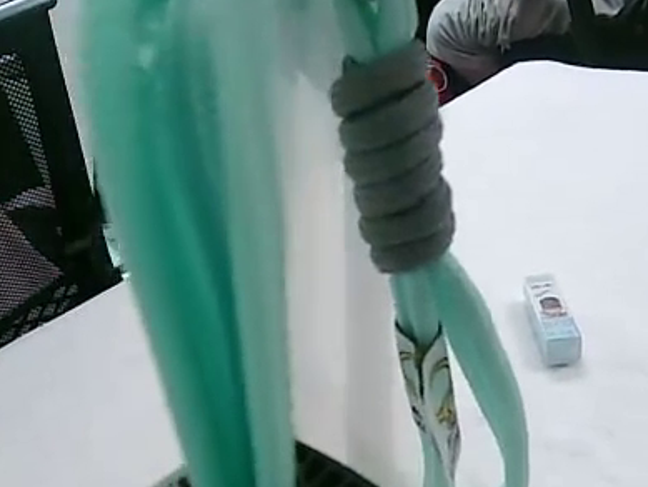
(1) Of pixel (x=135, y=431) and pixel (x=125, y=347), which lies nearer to the camera?
Solution: pixel (x=135, y=431)
(2) Depth estimate for pixel (x=24, y=442), please. Report lengths in cm.
Solution: 37.2
(3) Report the depth value at pixel (x=167, y=442). Report lengths in cm.
Solution: 34.1
